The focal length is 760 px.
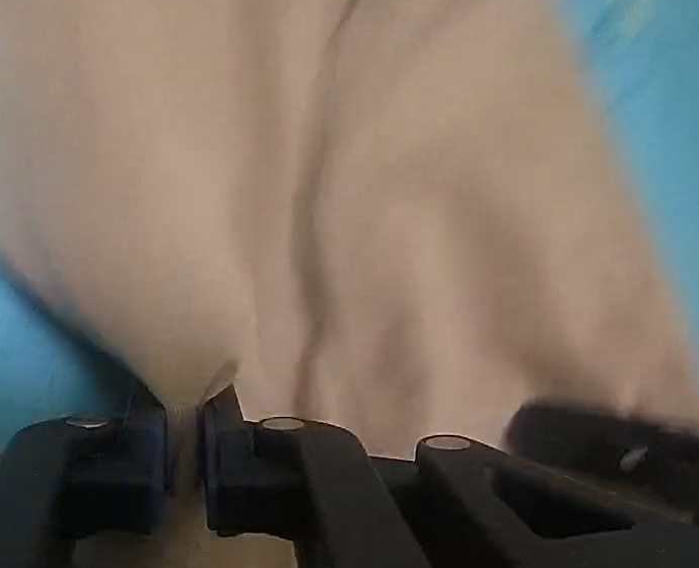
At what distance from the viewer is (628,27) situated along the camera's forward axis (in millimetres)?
457

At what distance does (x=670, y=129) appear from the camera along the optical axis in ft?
1.48

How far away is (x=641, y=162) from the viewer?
41.4cm

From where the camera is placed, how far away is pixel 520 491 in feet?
0.31

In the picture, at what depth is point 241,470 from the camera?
0.11m
